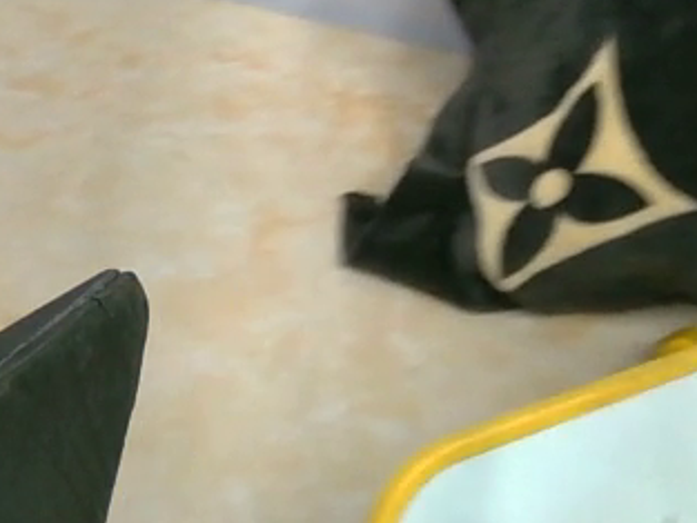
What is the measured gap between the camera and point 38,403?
0.111m

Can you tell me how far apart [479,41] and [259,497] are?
318 millimetres

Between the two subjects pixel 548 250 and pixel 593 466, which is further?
pixel 548 250

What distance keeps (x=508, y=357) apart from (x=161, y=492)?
0.717ft

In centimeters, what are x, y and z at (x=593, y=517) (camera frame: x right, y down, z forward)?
(6.9, 7.1, 27.2)

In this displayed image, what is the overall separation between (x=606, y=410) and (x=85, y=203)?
39.3 centimetres

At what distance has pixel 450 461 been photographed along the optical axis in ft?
0.786

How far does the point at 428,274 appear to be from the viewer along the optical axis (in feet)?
1.950

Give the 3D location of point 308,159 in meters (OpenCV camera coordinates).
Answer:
(-0.025, -0.069, 0.644)

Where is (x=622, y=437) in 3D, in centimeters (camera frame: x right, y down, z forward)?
(7.7, 4.9, 27.0)

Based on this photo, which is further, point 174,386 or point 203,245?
point 203,245

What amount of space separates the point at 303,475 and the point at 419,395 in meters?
0.085

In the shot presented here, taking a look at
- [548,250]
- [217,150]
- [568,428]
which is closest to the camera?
[568,428]

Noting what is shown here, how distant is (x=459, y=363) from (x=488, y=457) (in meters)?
0.327

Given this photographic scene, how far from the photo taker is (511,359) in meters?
0.583

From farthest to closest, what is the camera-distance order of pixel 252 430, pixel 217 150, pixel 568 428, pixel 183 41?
pixel 183 41 → pixel 217 150 → pixel 252 430 → pixel 568 428

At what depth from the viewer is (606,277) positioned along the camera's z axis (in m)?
0.566

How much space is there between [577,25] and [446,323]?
0.194m

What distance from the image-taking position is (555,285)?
573mm

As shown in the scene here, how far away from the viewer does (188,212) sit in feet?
1.946

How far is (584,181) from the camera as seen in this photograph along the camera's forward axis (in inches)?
20.87

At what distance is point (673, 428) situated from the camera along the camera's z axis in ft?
0.919

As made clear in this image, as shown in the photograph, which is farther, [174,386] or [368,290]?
[368,290]
